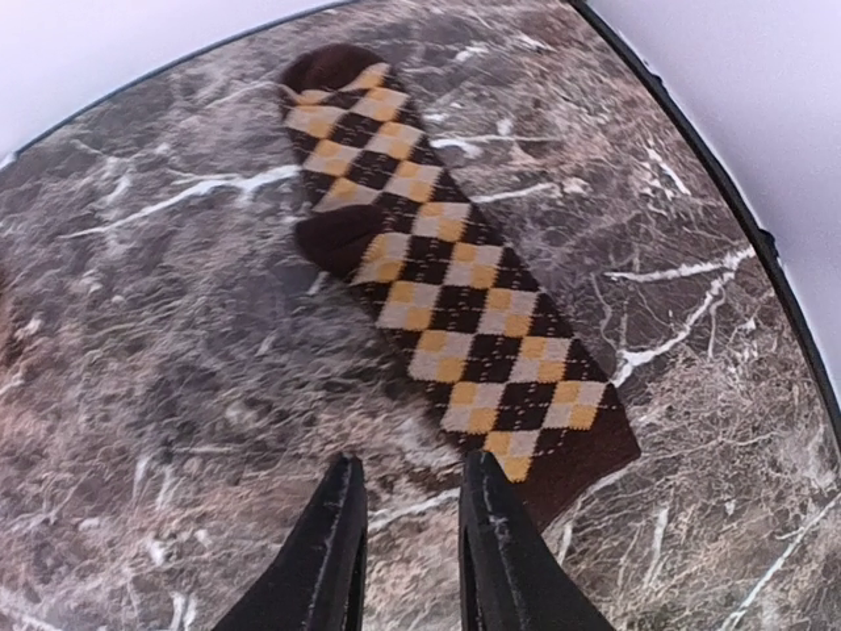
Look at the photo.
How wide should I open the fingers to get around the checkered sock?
78mm

